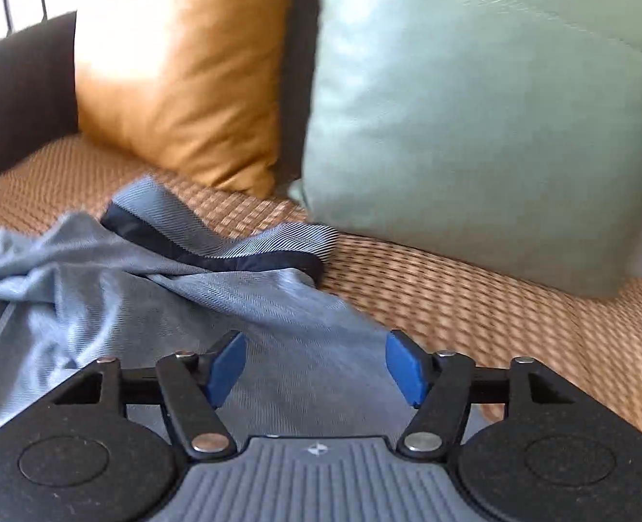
### Camera distance of the surface at (364, 93)?
[a] 281mm [b] 416mm [c] 916mm [d] 618mm
[a]

### Tell me the distance between the surface at (245, 35) and the surface at (390, 113).
[a] 773mm [b] 168mm [c] 360mm [d] 78mm
[b]

### I want to know how far the surface at (390, 113) is from the camera.
[a] 131mm [b] 592mm [c] 278mm [d] 1260mm
[c]

### Depth reading at the surface at (83, 70)?
[a] 182mm [b] 376mm
[b]

### Tell me how far into the scene the surface at (245, 35) sits, measured from the camera.
[a] 963mm [b] 655mm [c] 446mm [d] 303mm
[d]

### How far into the scene is the surface at (181, 364), counting from the camera?
[a] 207mm [b] 136mm [c] 89mm [d] 59mm
[c]

### How far does the surface at (94, 397) lie from the point of view of this shot?
[a] 35mm [b] 76mm [c] 166mm
[b]

